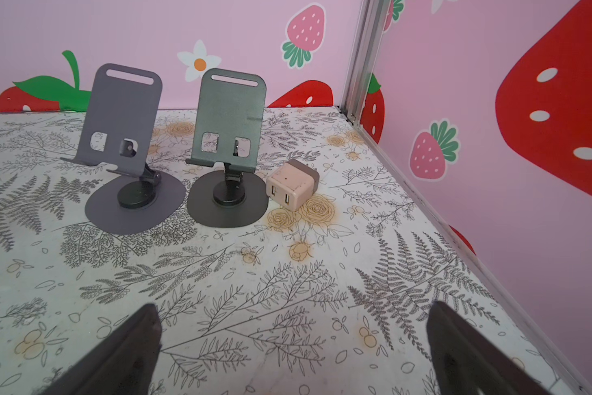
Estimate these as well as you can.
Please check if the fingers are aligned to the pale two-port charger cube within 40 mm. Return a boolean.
False
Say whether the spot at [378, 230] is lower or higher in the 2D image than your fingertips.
Higher.
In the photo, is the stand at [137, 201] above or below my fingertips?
Above.
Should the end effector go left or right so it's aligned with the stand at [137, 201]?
Left.
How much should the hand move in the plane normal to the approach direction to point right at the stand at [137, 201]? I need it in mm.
147 mm left and 61 mm down.
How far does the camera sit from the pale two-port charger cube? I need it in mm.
~277 mm.
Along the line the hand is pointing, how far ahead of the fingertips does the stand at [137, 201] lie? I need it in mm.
~158 mm.
